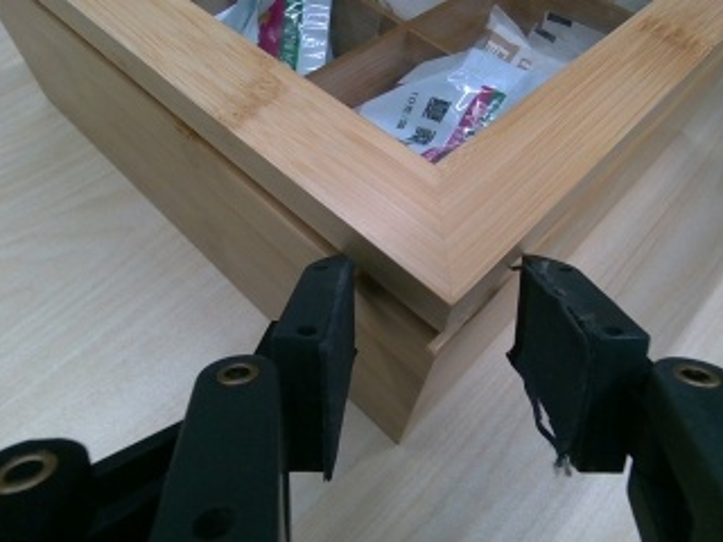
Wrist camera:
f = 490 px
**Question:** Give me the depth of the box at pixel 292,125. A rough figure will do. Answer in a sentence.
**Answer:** Along the camera's viewing axis, the box at pixel 292,125 is 10cm out.

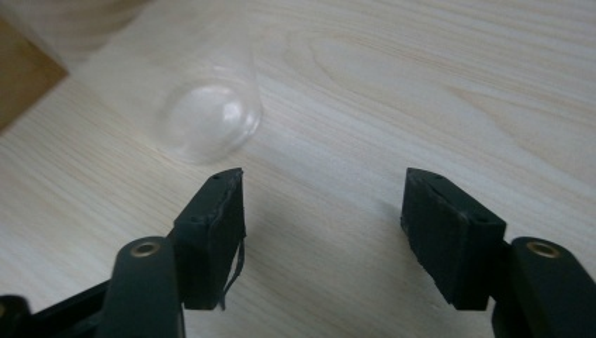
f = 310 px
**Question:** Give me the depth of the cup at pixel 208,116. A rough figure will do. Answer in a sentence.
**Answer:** Along the camera's viewing axis, the cup at pixel 208,116 is 13cm out.

